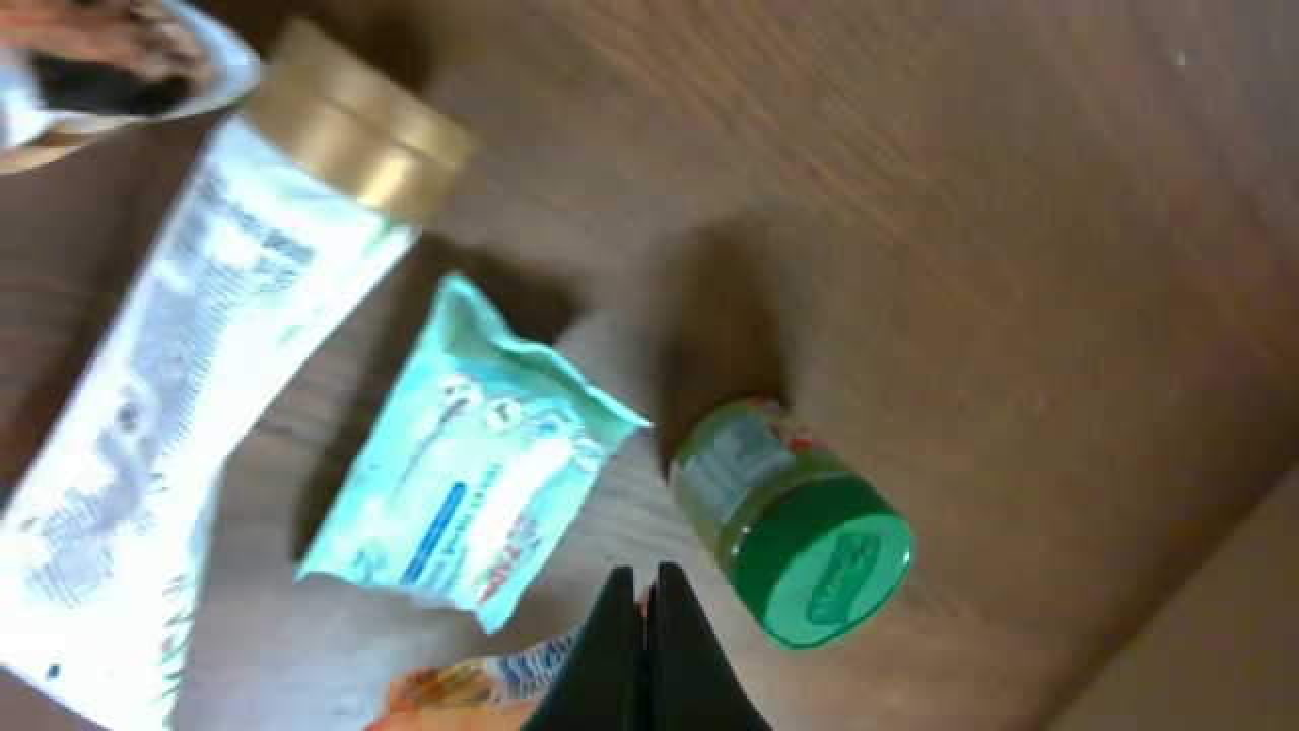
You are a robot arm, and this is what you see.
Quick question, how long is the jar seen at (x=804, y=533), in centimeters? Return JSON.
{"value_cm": 10.1}
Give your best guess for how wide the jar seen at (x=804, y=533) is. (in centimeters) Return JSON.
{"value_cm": 6.2}
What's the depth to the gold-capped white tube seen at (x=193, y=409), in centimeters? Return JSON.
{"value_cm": 15.3}
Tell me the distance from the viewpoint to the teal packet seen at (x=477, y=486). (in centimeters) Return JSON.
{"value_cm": 21.3}
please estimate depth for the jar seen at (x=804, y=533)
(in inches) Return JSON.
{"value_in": 8.9}
